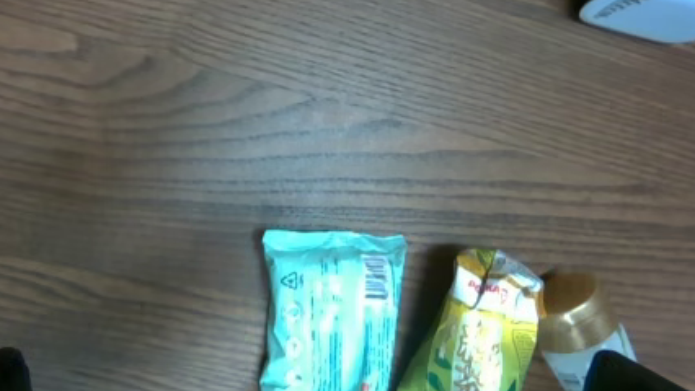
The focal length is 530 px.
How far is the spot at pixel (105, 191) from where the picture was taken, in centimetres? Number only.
27.7

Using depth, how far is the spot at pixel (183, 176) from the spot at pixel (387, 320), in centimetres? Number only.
13.8

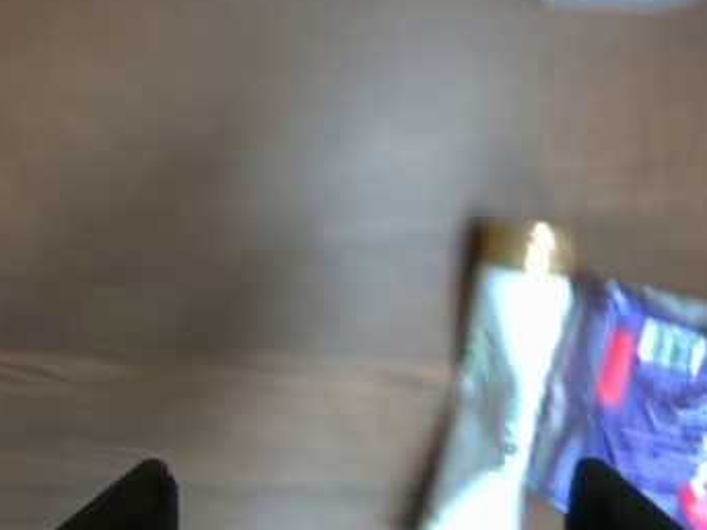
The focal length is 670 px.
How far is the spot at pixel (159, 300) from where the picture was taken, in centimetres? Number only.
35.9

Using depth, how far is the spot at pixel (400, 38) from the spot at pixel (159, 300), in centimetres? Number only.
19.1

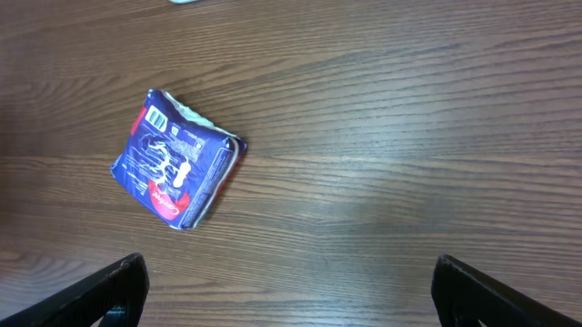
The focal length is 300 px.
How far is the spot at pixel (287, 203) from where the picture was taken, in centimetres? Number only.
35.7

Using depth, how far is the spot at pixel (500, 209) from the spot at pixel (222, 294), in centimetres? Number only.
33.4

